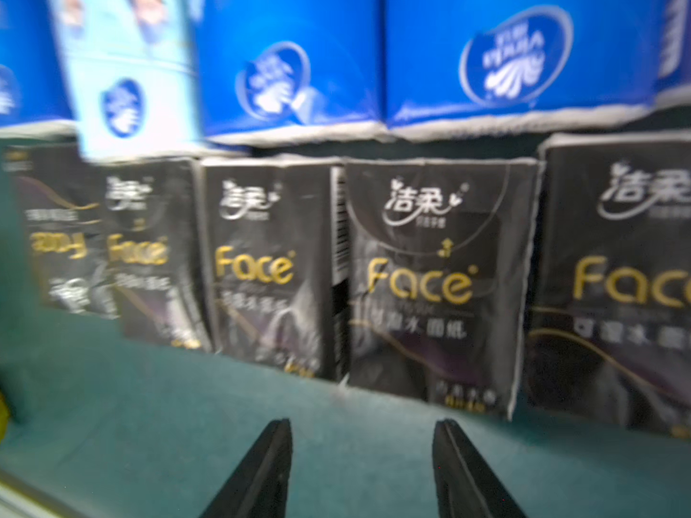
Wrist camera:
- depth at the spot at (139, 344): 15.6 cm
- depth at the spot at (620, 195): 6.6 cm
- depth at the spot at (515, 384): 7.9 cm
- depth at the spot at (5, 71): 10.5 cm
